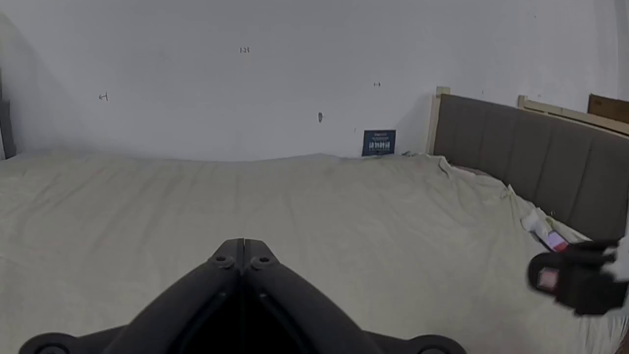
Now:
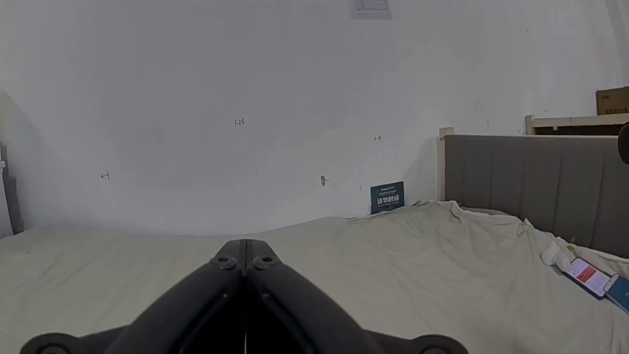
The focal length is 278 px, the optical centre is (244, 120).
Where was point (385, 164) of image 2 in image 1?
[380, 110]
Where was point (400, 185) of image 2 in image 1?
[392, 133]
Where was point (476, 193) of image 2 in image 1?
[466, 151]
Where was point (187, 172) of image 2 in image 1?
[188, 95]
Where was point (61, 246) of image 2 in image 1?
[56, 168]
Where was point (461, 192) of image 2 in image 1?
[451, 148]
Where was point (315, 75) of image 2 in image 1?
[324, 13]
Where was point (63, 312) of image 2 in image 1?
[62, 231]
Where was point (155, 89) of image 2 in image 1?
[162, 10]
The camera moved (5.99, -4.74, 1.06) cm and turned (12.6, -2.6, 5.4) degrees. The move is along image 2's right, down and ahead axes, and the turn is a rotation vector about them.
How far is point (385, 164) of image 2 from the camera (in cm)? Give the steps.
In image 1: (380, 110)
Lens distortion: too large to triangulate
Depth ≈ 114.0 cm
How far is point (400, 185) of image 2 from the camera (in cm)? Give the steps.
In image 1: (392, 133)
Lens distortion: too large to triangulate
Depth ≈ 113.4 cm
